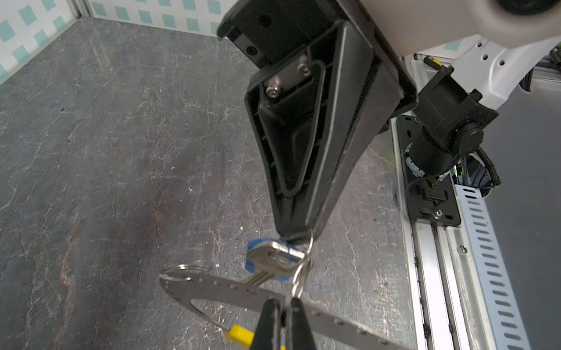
**how far the spot at pixel x=41, y=5 from the spot at pixel x=279, y=109
Measure in centimeters.**
74.8 cm

**If you measured from the camera, would the spot at pixel x=344, y=297 or the spot at pixel x=279, y=109 be closer?**
The spot at pixel x=279, y=109

**From the camera, how far is the spot at pixel x=131, y=185 (centimeters)?**
42.1 cm

**Find the distance between the spot at pixel x=89, y=312 and the camera. Measure in centimeters.**
33.2 cm

**Along the viewing direction, how far away is the spot at pixel x=212, y=238 (centimeters)?**
38.7 cm

**What's the depth to the spot at pixel x=364, y=248 (centimeters)?**
39.3 cm

**If I'm looking through this camera, how far away is the spot at pixel x=41, y=5 (centimeters)?**
59.9 cm

